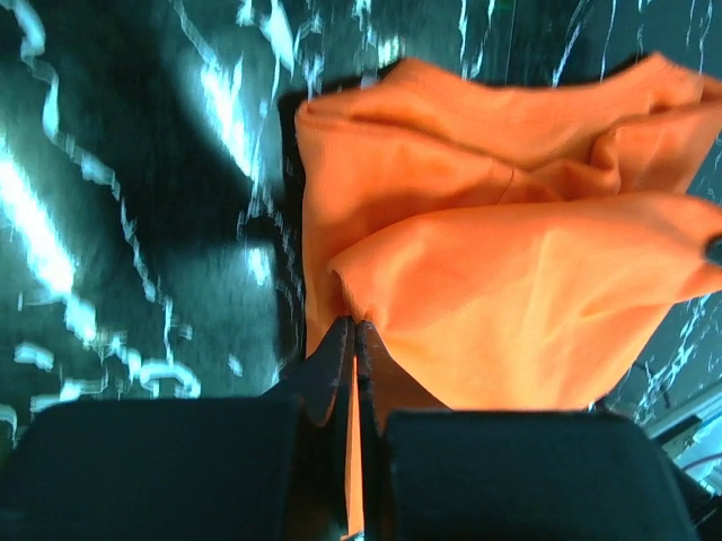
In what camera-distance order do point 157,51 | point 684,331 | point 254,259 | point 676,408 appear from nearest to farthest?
point 157,51 < point 254,259 < point 684,331 < point 676,408

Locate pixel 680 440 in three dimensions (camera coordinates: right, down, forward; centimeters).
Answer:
(40.5, 21.1, 55.4)

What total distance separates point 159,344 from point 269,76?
4.08 inches

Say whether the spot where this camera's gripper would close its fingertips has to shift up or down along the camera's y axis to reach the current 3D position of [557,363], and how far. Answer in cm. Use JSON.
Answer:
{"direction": "down", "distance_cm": 2.6}

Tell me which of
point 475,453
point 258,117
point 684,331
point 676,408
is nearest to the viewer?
point 475,453

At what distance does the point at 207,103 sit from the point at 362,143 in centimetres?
5.0

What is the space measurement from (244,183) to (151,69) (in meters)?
0.042

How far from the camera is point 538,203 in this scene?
180 mm

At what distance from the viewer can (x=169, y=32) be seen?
0.392ft

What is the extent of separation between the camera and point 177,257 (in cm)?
15.1

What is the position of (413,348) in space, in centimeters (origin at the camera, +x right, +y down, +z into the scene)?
(1.9, 2.8, 16.9)

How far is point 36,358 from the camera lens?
0.146 m

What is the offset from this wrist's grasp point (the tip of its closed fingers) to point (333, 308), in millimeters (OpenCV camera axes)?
(-9, -7, 8)

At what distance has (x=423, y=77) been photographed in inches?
6.00

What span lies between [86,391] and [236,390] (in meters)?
0.057

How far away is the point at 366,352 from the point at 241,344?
0.086 m

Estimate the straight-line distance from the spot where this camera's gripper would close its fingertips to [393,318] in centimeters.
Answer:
1.4

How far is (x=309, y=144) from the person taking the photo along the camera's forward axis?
14.3cm

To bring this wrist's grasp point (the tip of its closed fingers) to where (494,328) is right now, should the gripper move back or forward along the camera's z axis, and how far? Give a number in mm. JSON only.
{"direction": "forward", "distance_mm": 34}

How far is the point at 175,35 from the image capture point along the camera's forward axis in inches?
4.74

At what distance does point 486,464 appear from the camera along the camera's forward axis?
0.031 meters

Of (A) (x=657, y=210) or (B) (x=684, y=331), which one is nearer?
(A) (x=657, y=210)

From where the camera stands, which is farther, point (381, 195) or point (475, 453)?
point (381, 195)

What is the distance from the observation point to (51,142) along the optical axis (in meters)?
0.119

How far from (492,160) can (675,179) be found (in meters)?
0.126

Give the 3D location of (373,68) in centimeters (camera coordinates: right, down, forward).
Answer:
(0.4, -7.1, 15.0)
